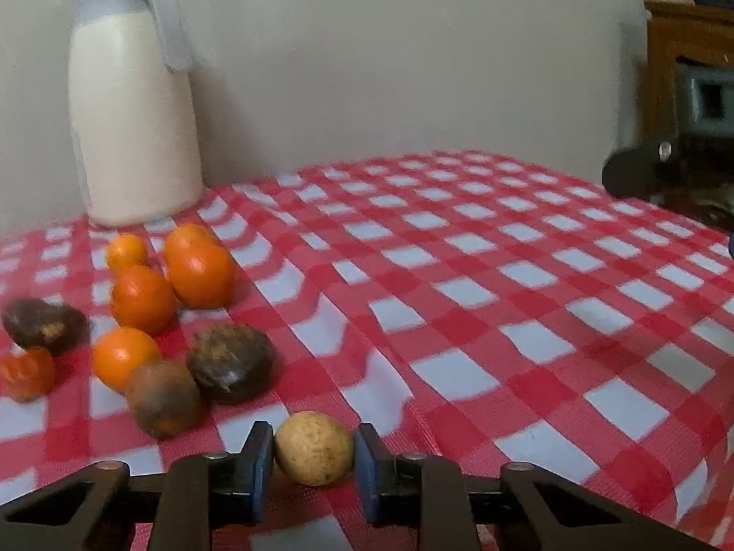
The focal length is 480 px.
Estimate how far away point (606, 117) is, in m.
0.830
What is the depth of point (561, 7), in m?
0.673
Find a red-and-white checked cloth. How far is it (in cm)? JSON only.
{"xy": [507, 324], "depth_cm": 25.1}
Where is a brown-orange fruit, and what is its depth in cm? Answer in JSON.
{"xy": [163, 398], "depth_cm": 18.3}
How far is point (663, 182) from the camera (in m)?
0.119
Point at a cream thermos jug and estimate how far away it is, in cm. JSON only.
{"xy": [134, 105], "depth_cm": 39.3}
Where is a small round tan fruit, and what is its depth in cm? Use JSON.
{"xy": [314, 446], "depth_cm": 14.2}
